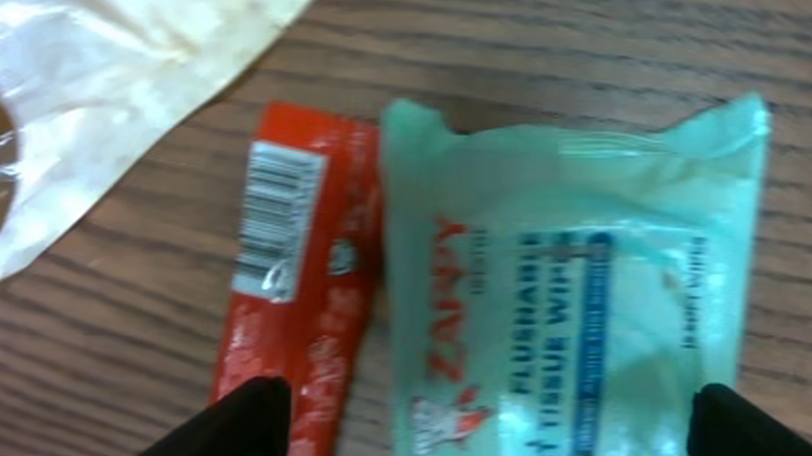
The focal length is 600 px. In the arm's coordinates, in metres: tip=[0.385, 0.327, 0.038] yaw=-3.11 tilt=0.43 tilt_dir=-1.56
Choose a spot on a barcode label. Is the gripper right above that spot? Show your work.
Barcode label: pixel (286, 169)
Going straight down, the gripper lands at: (491, 382)
Offset right in the image ≈ -0.044 m
Offset up in the image ≈ 0.040 m
Image right, in the arm's axes = (cos(yaw), sin(yaw)) = (cos(-3.11), sin(-3.11)) = (-1.000, -0.032)
Image up, in the arm's axes = (-sin(yaw), cos(yaw)) = (0.032, -1.000)
Move = offset right × image right + offset up × image up = -0.044 × (-1.000, -0.032) + 0.040 × (0.032, -1.000) = (0.045, -0.039) m
New position = tip + move = (0.385, 0.327) + (0.045, -0.039) = (0.430, 0.288) m
Distance to move = √(0.045² + (-0.039)²) = 0.060 m
Lined up (within 0.02 m)? 0.060 ≥ 0.02, so no
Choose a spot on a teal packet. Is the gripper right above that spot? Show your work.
Teal packet: pixel (570, 232)
Going straight down, the gripper lands at: (491, 382)
Offset right in the image ≈ 0.015 m
Offset up in the image ≈ 0.028 m
Image right, in the arm's axes = (cos(yaw), sin(yaw)) = (cos(-3.11), sin(-3.11)) = (-1.000, -0.032)
Image up, in the arm's axes = (-sin(yaw), cos(yaw)) = (0.032, -1.000)
Move = offset right × image right + offset up × image up = 0.015 × (-1.000, -0.032) + 0.028 × (0.032, -1.000) = (-0.014, -0.028) m
New position = tip + move = (0.385, 0.327) + (-0.014, -0.028) = (0.371, 0.299) m
Distance to move = √((-0.014)² + (-0.028)²) = 0.031 m
Lined up (within 0.02 m)? 0.031 ≥ 0.02, so no
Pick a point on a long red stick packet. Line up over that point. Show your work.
Long red stick packet: pixel (306, 269)
Going straight down, the gripper lands at: (491, 382)
Offset right in the image ≈ -0.039 m
Offset up in the image ≈ 0.018 m
Image right, in the arm's axes = (cos(yaw), sin(yaw)) = (cos(-3.11), sin(-3.11)) = (-1.000, -0.032)
Image up, in the arm's axes = (-sin(yaw), cos(yaw)) = (0.032, -1.000)
Move = offset right × image right + offset up × image up = -0.039 × (-1.000, -0.032) + 0.018 × (0.032, -1.000) = (0.040, -0.017) m
New position = tip + move = (0.385, 0.327) + (0.040, -0.017) = (0.425, 0.310) m
Distance to move = √(0.040² + (-0.017)²) = 0.043 m
Lined up to begin with (within 0.02 m)? 0.043 ≥ 0.02, so no
